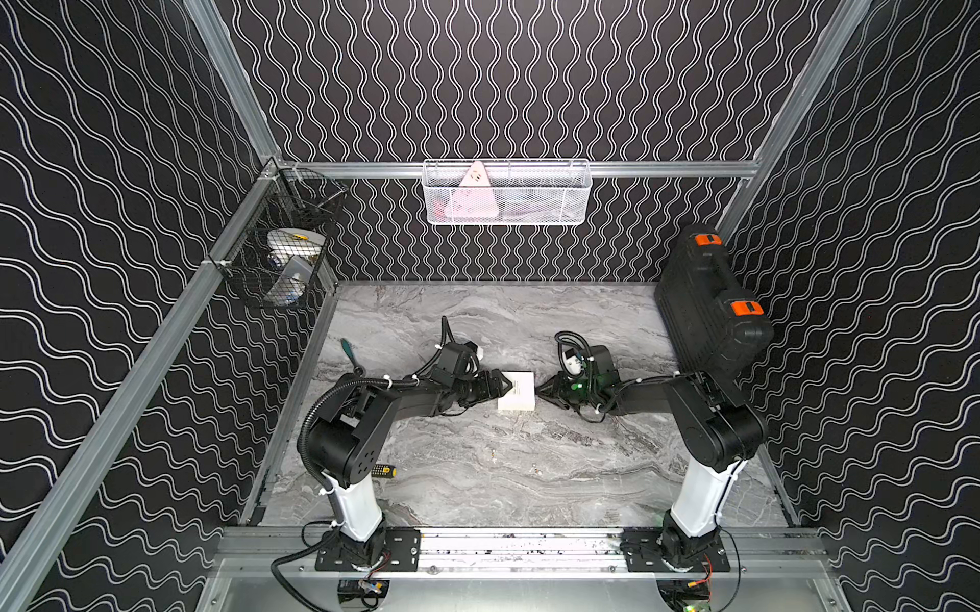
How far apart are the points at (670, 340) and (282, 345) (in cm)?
105.3
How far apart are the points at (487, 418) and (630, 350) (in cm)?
45.5
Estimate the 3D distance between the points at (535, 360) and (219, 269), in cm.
74.1
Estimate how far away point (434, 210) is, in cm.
91.4
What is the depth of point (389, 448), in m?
0.894
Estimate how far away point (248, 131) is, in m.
0.863
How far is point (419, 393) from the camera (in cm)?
64.2
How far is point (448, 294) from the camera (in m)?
1.210
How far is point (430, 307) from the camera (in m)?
1.169
